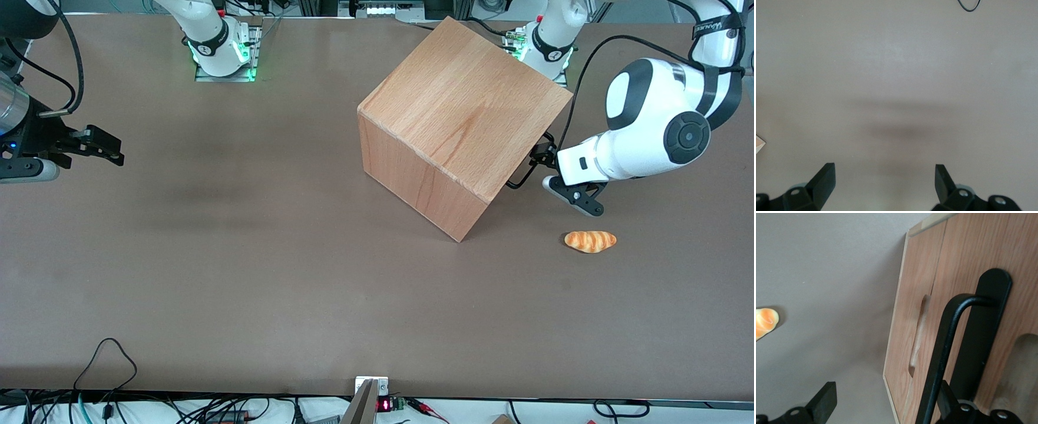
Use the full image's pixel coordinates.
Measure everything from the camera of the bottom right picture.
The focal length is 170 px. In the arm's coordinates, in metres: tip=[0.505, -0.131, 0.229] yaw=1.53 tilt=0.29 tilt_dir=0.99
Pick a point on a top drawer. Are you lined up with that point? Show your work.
Top drawer: pixel (963, 266)
Going straight down, the gripper lands at: (865, 314)
Gap right in the image: about 0.080 m
Gap up in the image: about 0.099 m
Image right, in the arm's axes = (cos(yaw), sin(yaw)) = (cos(1.53), sin(1.53)) = (0.041, 0.999)
Image up, in the arm's axes = (-sin(yaw), cos(yaw)) = (-0.999, 0.041)
Move = gap right * image right + gap up * image up = 0.080 * (0.041, 0.999) + 0.099 * (-0.999, 0.041) = (-0.096, 0.084) m
New position = tip + move = (0.505, -0.131) + (-0.096, 0.084) = (0.409, -0.047) m
Length of the move = sqrt((-0.096)^2 + 0.084^2) = 0.128 m
Lined up (within 0.02 m)? 0.128 >= 0.02, so no
